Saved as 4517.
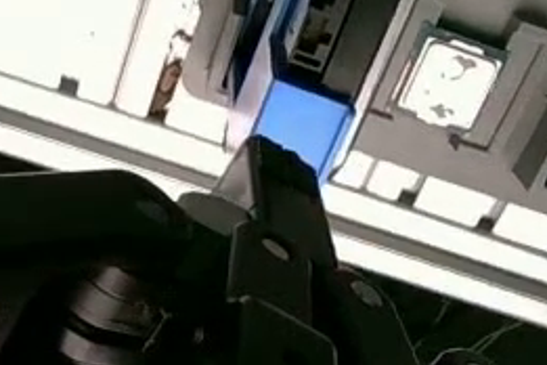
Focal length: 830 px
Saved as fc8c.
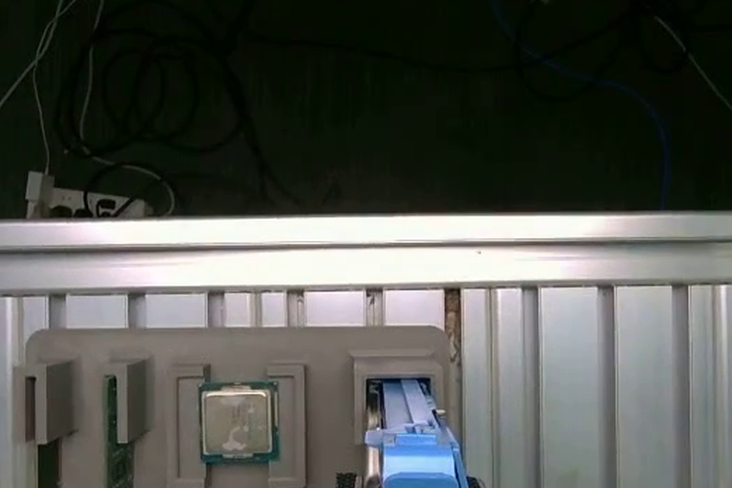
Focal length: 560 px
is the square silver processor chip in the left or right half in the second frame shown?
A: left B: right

A

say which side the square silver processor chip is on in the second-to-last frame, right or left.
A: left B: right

B

